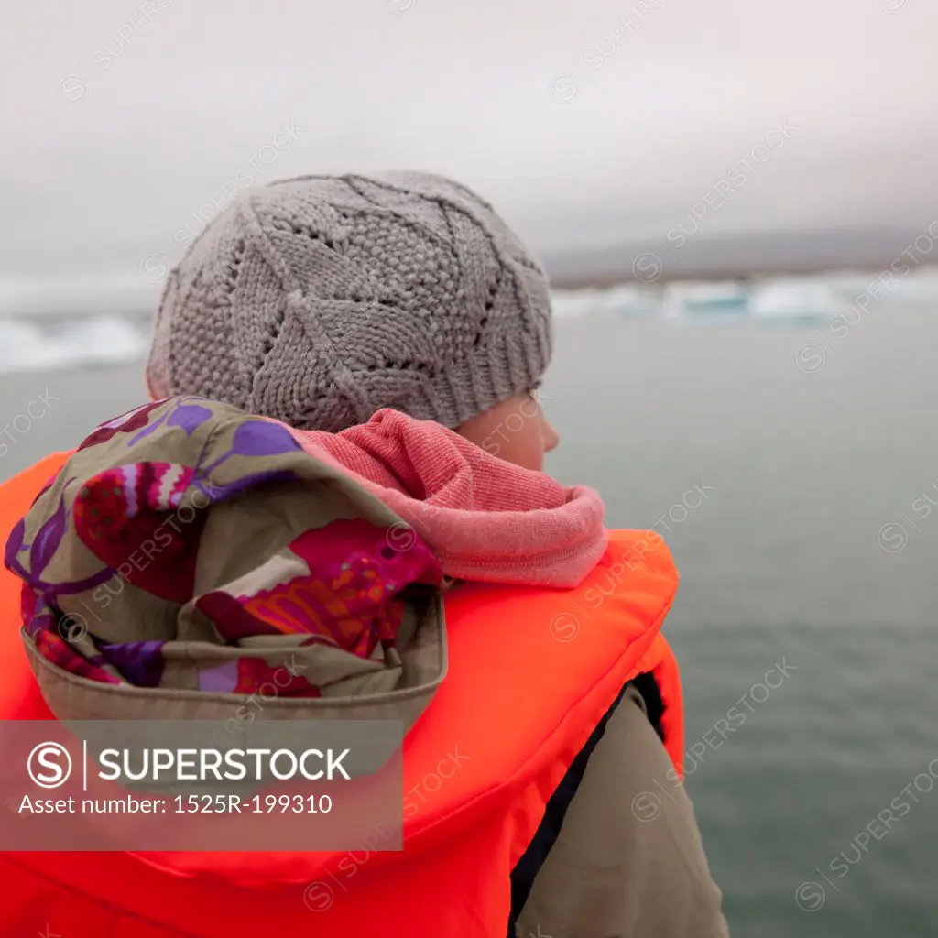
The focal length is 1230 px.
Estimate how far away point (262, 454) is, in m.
0.537
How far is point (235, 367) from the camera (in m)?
0.689
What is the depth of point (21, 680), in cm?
58.5
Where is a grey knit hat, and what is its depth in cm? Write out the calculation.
Position in the image: (354, 304)
Opposite edges: (158, 315), (549, 299)
Apparent span = √((549 - 158)² + (315 - 299)²) = 391 px
Actual span ≈ 22.0 cm
Distance from the camera = focal length · actual span / apparent span = 1230 · 22.0 / 391 = 69.2 cm
